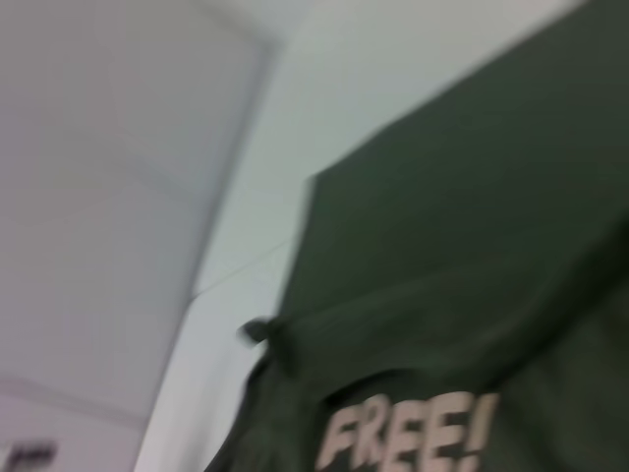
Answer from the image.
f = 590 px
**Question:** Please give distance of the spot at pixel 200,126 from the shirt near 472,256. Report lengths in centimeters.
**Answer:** Around 77.6 centimeters, point to point.

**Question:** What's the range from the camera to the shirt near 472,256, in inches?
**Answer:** Around 17.2 inches.

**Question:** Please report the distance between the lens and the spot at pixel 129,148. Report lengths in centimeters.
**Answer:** Around 101.4 centimeters.

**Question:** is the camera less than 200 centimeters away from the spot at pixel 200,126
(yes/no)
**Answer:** Yes.

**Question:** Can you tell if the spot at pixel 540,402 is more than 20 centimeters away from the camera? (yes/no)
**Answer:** Yes.

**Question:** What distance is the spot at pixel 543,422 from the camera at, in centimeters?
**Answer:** It's about 32.1 centimeters away.

